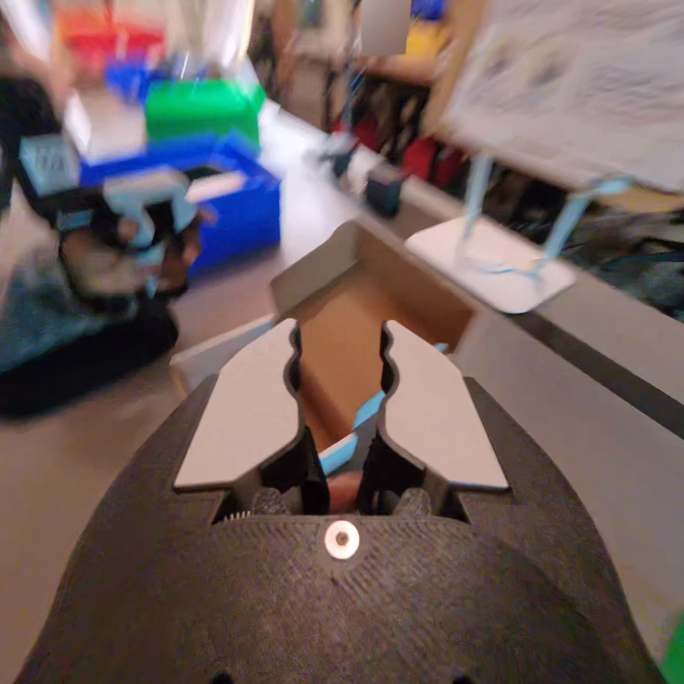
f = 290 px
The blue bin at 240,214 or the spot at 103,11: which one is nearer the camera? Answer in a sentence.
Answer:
I'd say the blue bin at 240,214.
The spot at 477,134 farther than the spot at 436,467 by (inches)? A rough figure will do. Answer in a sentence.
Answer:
The spot at 477,134 is 12 inches farther back.
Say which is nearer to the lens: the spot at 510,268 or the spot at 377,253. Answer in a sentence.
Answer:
That would be the spot at 377,253.
